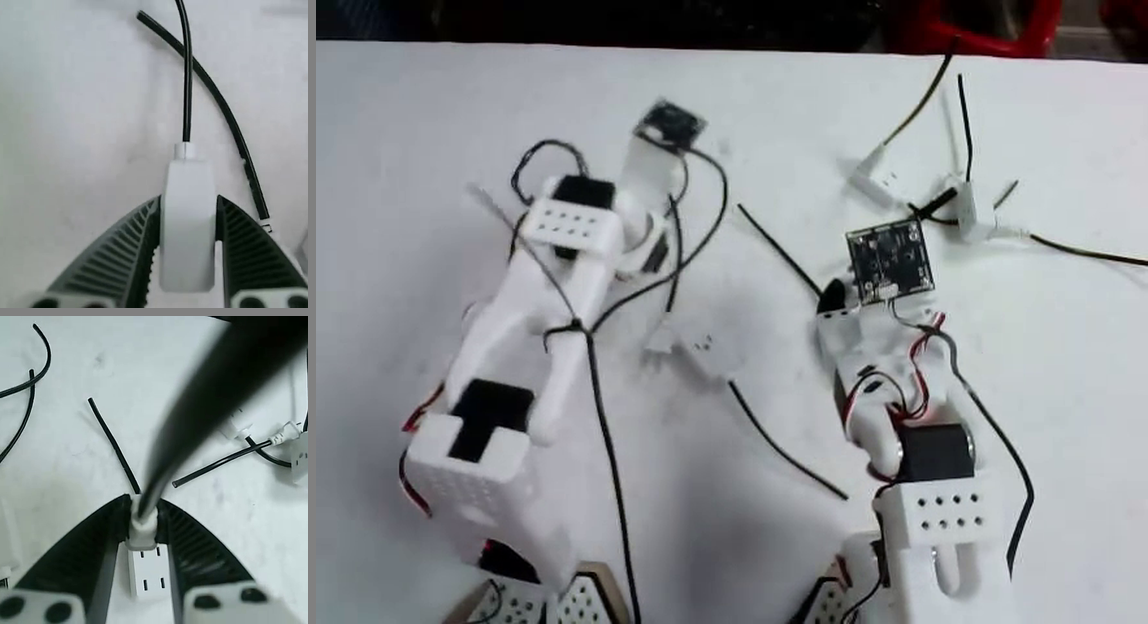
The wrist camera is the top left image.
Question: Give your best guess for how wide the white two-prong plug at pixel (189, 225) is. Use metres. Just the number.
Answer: 0.021

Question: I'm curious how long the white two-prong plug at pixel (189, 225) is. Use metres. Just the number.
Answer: 0.057

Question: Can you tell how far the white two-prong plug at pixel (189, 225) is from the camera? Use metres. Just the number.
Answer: 0.110

